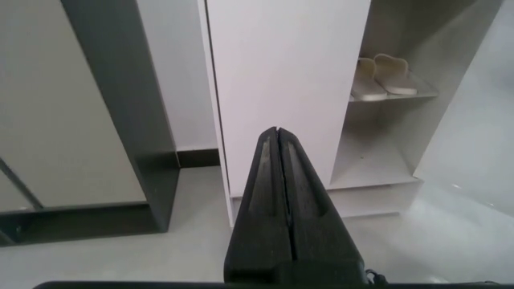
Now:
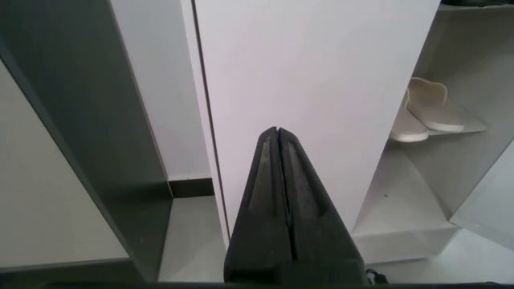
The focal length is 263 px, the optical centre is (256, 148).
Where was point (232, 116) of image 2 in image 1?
[229, 72]
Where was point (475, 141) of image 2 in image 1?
[429, 105]
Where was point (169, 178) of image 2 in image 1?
[177, 149]
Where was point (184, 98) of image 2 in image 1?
[191, 75]
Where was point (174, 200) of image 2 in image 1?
[181, 170]
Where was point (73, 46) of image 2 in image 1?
[110, 24]
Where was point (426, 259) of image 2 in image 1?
[399, 213]
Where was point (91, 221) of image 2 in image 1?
[118, 165]
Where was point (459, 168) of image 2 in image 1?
[419, 129]
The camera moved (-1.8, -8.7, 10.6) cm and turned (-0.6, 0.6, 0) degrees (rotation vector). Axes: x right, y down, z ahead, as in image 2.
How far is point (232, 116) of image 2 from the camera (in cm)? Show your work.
Match in image 1: (229, 72)
Lens distortion: small
Without the rotation = (229, 72) rotated by (0.6, -0.6, 0) degrees = (226, 69)
Shift in y = 69 - 116 = -47 px
Pixels from centre = 69 - 148 = -79 px
Depth = (focal length × move down - pixels from centre × move ahead) / shift = (263 × (-8.7) - (-79) × 10.6) / (-47) = (-2288.1 - (-837.4)) / (-47) = -1450.7 / (-47) = 30.9 cm
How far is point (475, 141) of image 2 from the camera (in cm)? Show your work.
Match in image 1: (429, 105)
Lens distortion: small
Without the rotation = (429, 105) rotated by (0.6, -0.6, 0) degrees = (425, 102)
Shift in x = 425 - 475 = -50 px
Pixels from centre = 425 - 256 = 169 px
Depth = (focal length × move right - pixels from centre × move ahead) / shift = (263 × (-1.8) - 169 × 10.6) / (-50) = (-473.4 - 1791.4) / (-50) = -2264.8 / (-50) = 45.3 cm
